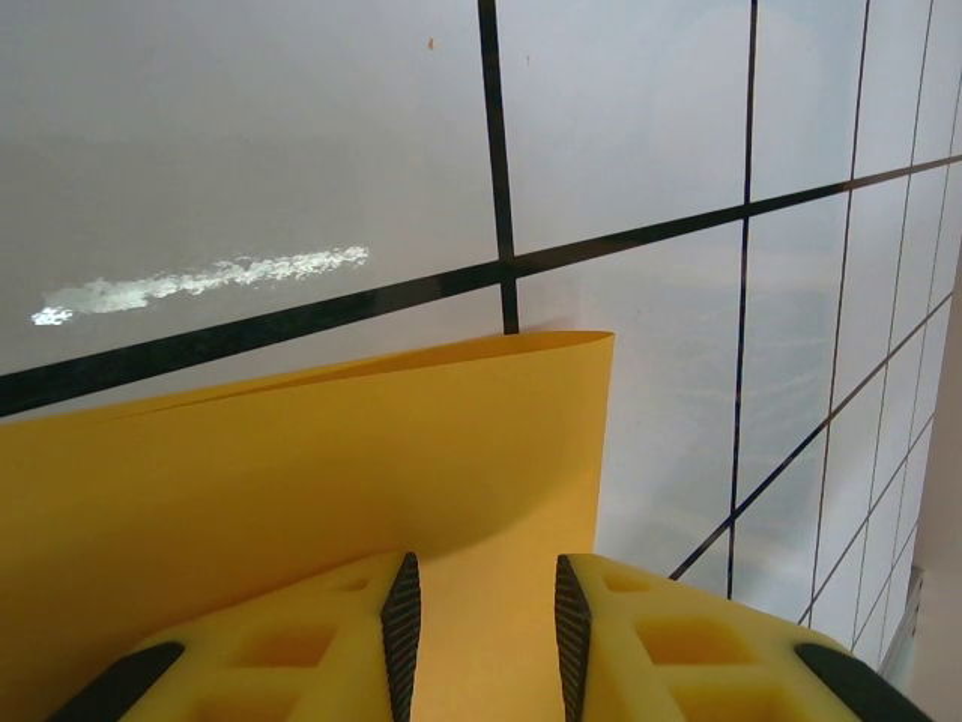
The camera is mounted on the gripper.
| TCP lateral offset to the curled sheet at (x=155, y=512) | Left by 37 millimeters |
